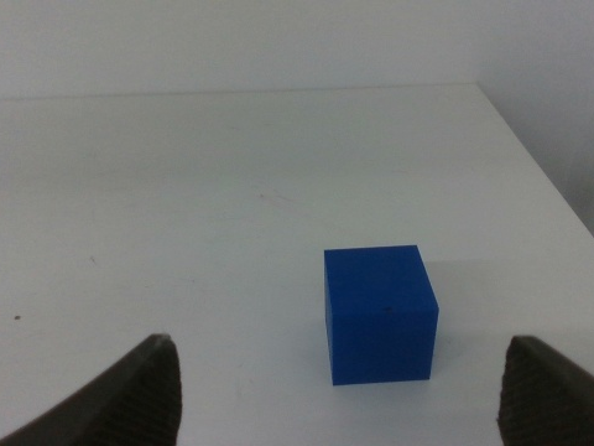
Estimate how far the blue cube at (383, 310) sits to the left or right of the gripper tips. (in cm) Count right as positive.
+2.5
